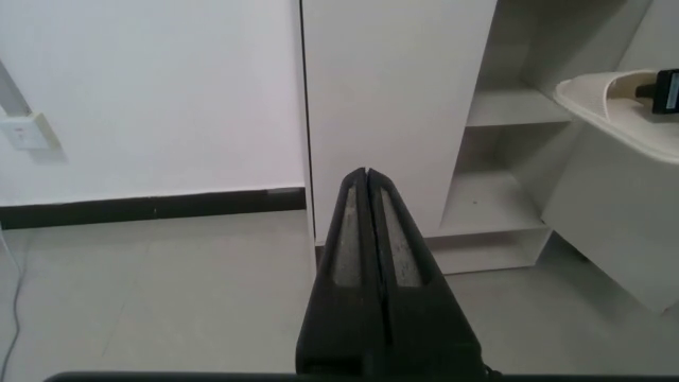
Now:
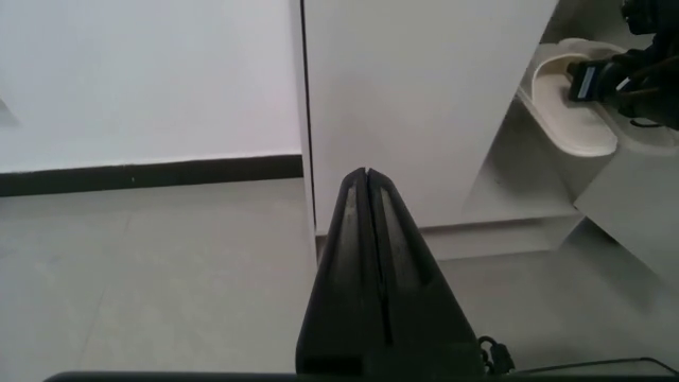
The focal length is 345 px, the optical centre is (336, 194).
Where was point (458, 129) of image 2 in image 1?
[428, 148]
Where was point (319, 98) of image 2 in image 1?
[319, 121]
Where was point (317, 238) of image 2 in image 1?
[317, 248]
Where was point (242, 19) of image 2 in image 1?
[257, 74]
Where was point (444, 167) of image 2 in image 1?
[420, 180]
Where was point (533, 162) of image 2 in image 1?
[502, 187]
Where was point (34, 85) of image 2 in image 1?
[85, 127]
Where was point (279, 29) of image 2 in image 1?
[286, 81]
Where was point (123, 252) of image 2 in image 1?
[143, 272]
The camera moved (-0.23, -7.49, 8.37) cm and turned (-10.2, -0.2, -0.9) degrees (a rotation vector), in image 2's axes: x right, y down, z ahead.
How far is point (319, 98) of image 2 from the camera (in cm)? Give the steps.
Match in image 1: (319, 121)
Lens distortion: small
Without the rotation = (319, 121) rotated by (10.2, 0.2, 0.9) degrees = (321, 53)
Disparity in y = 53 - 98 = -45 px
Pixels from centre = 53 - 194 = -141 px
Depth = (focal length × move down - pixels from centre × move ahead) / disparity = (345 × (-7.49) - (-141) × 8.37) / (-45) = (-2584.05 - (-1180.17)) / (-45) = -1403.88 / (-45) = 31.2 cm
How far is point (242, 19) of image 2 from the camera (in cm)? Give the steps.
Match in image 1: (257, 74)
Lens distortion: small
Without the rotation = (257, 74) rotated by (10.2, 0.2, 0.9) degrees = (254, -1)
Disparity in y = -1 - 19 = -20 px
Pixels from centre = -1 - 194 = -195 px
Depth = (focal length × move down - pixels from centre × move ahead) / disparity = (345 × (-7.49) - (-195) × 8.37) / (-20) = (-2584.05 - (-1632.15)) / (-20) = -951.9 / (-20) = 47.6 cm
